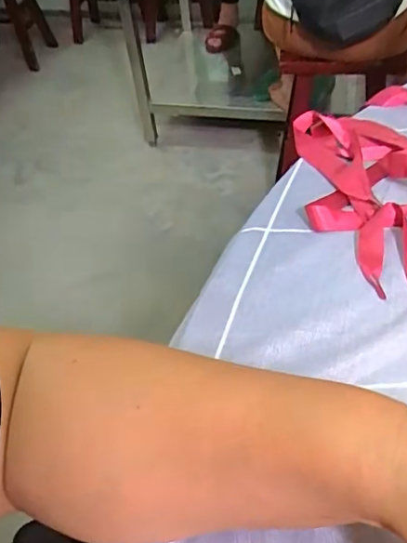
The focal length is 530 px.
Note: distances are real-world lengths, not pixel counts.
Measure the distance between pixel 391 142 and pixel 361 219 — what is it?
0.117 m

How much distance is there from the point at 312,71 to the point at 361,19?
266mm

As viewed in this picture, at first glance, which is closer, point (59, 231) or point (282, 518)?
point (282, 518)

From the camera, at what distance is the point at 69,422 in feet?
0.759

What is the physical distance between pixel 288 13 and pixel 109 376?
1.326 m

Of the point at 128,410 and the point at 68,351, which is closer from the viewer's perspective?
the point at 128,410

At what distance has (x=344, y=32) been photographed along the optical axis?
127.1 centimetres

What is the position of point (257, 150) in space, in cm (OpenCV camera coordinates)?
(23.0, -50.3, 219.7)

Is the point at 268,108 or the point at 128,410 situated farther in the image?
the point at 268,108

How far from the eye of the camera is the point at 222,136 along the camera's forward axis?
7.275ft

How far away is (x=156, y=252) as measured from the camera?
6.147 ft

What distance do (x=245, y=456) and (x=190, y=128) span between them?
7.032 feet

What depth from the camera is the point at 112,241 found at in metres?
1.858

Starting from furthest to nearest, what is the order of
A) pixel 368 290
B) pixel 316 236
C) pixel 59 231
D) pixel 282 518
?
pixel 59 231
pixel 316 236
pixel 368 290
pixel 282 518

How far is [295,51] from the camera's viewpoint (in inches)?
56.48

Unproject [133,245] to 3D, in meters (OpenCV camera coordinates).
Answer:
(-0.239, -0.090, 1.867)

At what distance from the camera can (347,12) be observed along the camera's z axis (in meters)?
1.257

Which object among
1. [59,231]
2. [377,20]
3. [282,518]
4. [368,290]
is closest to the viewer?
[282,518]

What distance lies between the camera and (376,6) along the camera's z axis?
4.055ft

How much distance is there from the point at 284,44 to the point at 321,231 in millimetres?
1189

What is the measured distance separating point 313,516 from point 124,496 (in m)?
0.080

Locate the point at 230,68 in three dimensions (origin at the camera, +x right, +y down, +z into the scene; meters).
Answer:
(0.121, -0.855, 2.255)

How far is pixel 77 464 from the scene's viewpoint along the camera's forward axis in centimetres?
22.6
